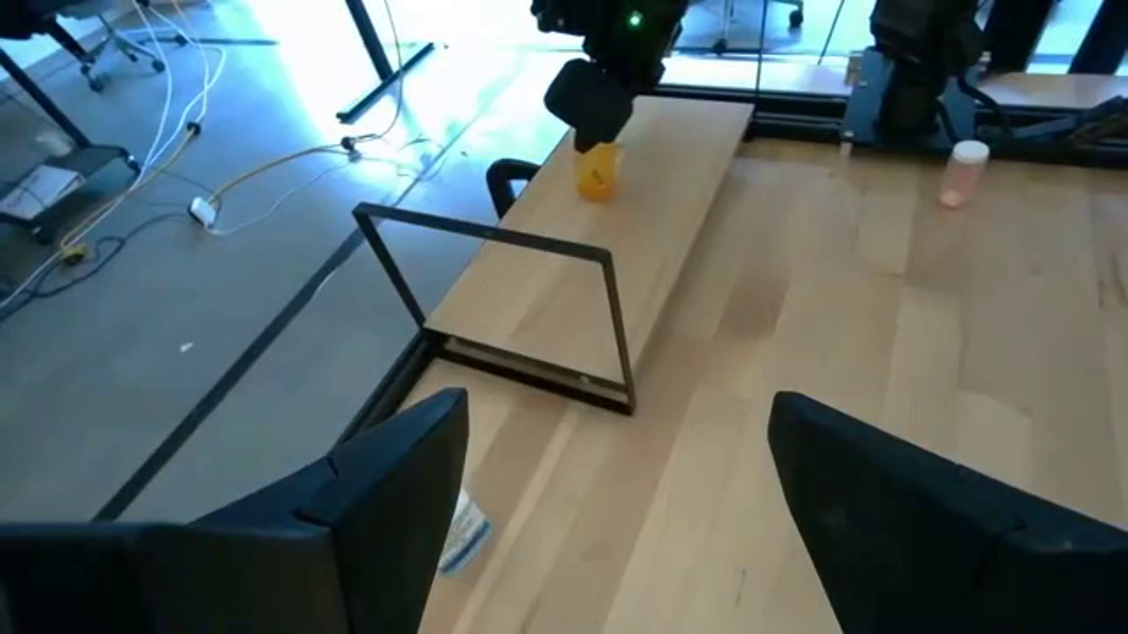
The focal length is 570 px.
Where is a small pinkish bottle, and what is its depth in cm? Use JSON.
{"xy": [970, 152], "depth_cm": 51.7}
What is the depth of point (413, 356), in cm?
53.0
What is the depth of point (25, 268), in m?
2.295
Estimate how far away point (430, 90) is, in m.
2.765
